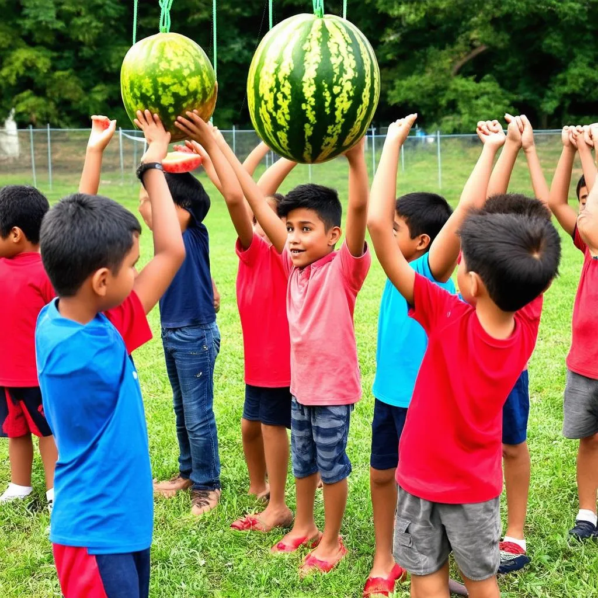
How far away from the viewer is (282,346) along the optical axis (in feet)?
13.8

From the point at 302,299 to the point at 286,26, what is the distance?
5.23 feet

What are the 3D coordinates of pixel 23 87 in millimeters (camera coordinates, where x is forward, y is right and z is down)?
(34969, -13566, -10408)

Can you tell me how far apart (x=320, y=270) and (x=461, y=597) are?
177 cm

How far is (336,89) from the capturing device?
2.38m

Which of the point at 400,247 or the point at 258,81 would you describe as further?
the point at 400,247

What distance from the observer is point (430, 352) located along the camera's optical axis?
2.82 m

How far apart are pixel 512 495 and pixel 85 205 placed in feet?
8.82

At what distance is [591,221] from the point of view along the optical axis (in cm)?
385

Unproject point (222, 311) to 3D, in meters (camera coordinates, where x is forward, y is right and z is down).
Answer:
(9.02, -0.97, 0.16)

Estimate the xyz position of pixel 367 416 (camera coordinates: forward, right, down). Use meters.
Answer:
(5.72, 0.55, 0.95)

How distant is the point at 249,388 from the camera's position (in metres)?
4.41

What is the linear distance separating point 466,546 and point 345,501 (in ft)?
3.60

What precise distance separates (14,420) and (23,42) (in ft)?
112

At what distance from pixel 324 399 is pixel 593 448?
1.63 metres

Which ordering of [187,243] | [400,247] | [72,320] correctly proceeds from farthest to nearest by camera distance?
1. [187,243]
2. [400,247]
3. [72,320]

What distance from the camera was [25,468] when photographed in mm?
4570

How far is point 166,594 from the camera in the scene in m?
3.53

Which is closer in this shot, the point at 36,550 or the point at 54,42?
the point at 36,550

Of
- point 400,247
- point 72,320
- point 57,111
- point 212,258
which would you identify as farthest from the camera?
point 57,111

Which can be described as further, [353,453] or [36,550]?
[353,453]

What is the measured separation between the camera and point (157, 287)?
2.81 m

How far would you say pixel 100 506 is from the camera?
241cm
